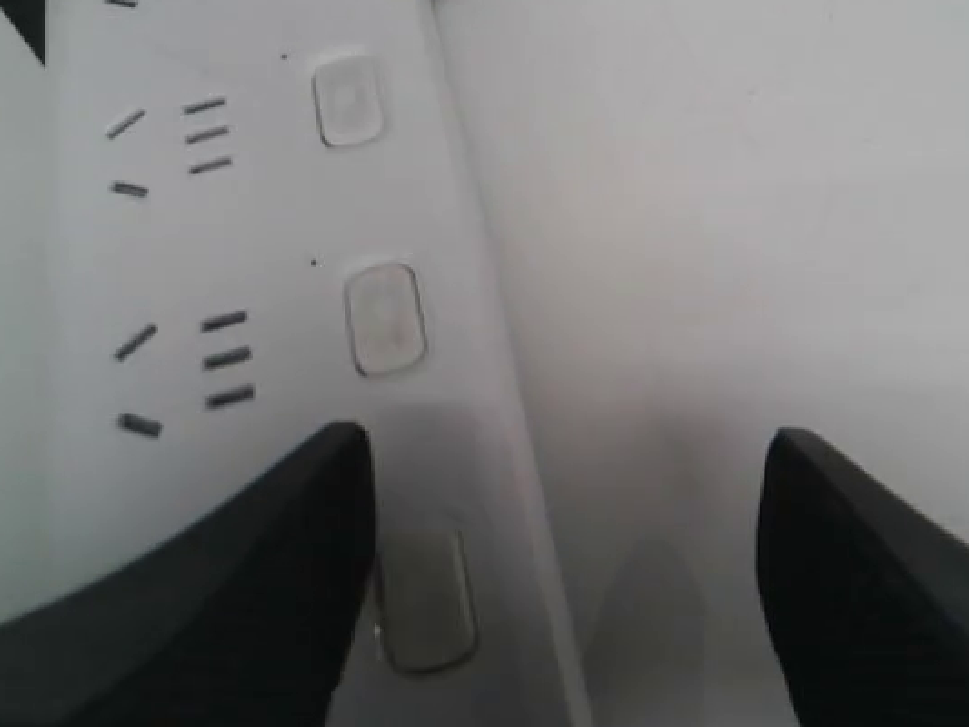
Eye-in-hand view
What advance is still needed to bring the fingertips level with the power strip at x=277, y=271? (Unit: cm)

3.8 cm.

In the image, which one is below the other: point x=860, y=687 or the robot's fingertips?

Point x=860, y=687.

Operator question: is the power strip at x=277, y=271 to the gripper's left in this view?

Yes.

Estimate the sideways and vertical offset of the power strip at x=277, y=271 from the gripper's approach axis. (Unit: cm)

4.7 cm left, then 2.5 cm up.

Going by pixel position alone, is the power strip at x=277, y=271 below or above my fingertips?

Above.

